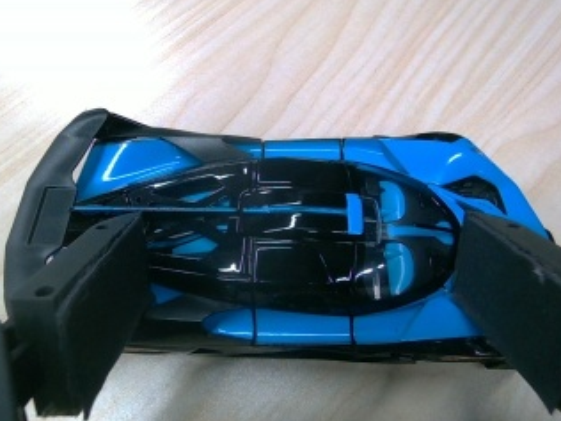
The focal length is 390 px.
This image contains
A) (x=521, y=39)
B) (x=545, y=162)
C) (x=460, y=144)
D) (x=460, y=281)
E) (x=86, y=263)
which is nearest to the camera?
(x=86, y=263)

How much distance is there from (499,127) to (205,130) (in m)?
0.121

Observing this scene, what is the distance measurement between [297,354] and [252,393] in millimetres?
20

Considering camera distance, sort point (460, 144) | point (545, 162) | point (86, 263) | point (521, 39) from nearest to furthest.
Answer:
1. point (86, 263)
2. point (460, 144)
3. point (545, 162)
4. point (521, 39)

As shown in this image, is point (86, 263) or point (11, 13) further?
point (11, 13)

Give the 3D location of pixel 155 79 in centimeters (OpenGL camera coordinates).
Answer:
(-5.6, 5.9, -17.0)

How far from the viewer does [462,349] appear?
0.092m

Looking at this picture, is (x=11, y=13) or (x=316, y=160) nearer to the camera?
(x=316, y=160)

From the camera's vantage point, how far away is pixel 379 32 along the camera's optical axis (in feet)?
0.604

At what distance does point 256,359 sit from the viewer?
0.390 ft

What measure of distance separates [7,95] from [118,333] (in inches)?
5.85

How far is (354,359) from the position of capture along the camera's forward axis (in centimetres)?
11.3

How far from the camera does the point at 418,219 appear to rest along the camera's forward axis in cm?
10.0

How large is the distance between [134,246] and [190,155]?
28 millimetres

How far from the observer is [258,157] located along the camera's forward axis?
0.098 metres

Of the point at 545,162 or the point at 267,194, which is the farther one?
the point at 545,162

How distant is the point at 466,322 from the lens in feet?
0.295

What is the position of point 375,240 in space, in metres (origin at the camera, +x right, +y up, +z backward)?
(0.025, -0.008, -0.103)

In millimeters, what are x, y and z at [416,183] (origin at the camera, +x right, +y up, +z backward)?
(37, 7, -108)

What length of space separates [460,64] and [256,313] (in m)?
0.148

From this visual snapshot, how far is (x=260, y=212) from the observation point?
0.098 meters

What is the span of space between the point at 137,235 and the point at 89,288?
0.062ft

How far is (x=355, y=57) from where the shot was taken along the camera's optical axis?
0.580 feet
